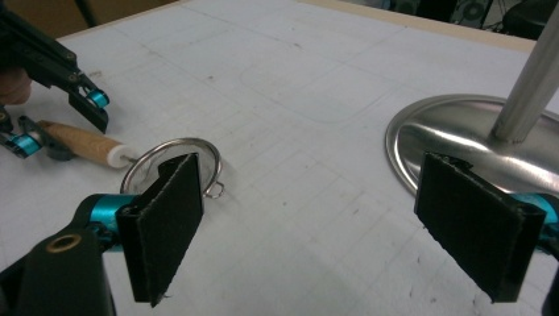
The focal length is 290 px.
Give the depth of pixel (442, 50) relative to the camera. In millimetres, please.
313 mm.

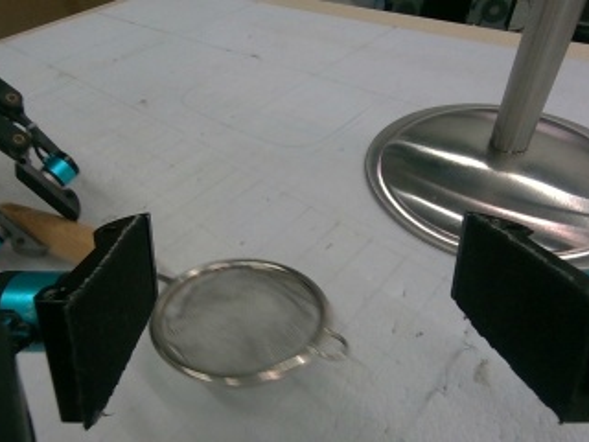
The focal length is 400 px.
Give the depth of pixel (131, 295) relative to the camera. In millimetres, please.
84 mm.

